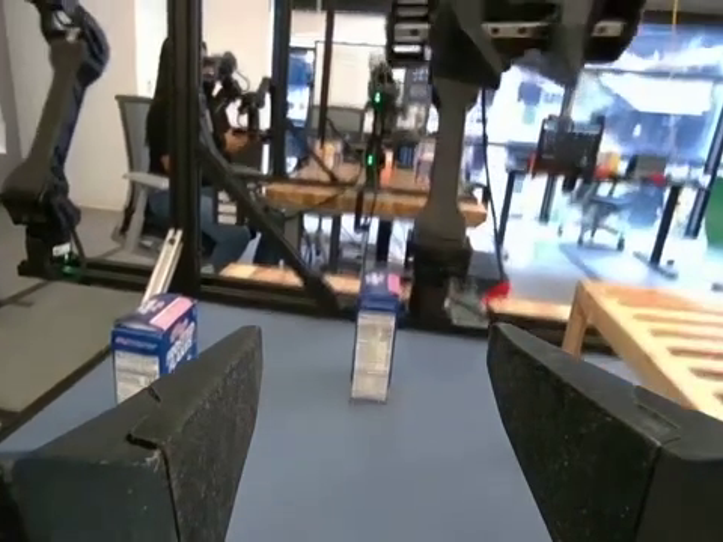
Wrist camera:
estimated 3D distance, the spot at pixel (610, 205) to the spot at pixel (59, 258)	13.2 ft
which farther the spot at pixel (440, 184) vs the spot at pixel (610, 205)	the spot at pixel (610, 205)
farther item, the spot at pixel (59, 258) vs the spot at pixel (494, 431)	the spot at pixel (59, 258)
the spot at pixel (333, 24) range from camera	10.9 ft
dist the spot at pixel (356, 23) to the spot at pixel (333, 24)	0.6 ft
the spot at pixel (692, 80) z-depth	12.3 ft
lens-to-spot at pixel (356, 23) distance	11.2 ft
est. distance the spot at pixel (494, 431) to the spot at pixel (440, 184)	1.1 ft
